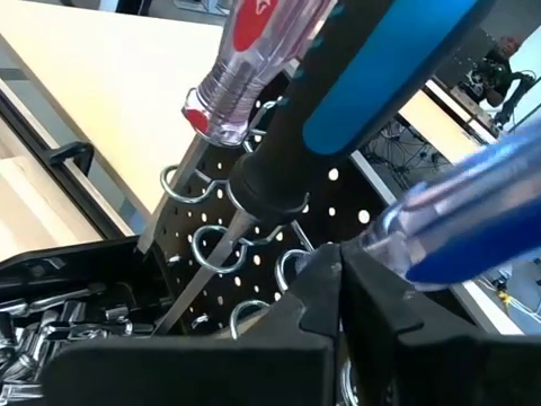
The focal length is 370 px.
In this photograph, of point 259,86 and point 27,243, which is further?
point 27,243

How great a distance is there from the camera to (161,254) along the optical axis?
0.28m

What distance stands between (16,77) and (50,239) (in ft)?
1.14

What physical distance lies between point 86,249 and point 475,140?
264.7cm

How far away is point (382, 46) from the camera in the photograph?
0.307 feet

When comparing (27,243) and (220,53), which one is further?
(27,243)

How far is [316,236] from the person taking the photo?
17.7cm

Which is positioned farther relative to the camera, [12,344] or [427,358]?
[12,344]

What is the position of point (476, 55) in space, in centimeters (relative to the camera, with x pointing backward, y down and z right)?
(-239.7, -101.5, 141.8)

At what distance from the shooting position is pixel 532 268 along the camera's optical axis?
3.28 m

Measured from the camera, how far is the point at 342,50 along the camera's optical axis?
0.324ft

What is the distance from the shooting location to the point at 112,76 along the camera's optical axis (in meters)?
0.81

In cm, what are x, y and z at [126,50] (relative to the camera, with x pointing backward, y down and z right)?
(-90.7, -36.8, -34.4)

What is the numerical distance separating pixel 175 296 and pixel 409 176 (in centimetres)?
308.6

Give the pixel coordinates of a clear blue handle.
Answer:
(528, 203)

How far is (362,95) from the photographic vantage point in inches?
4.01

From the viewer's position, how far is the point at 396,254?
10.8 centimetres

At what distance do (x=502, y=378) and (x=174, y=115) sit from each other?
0.86m
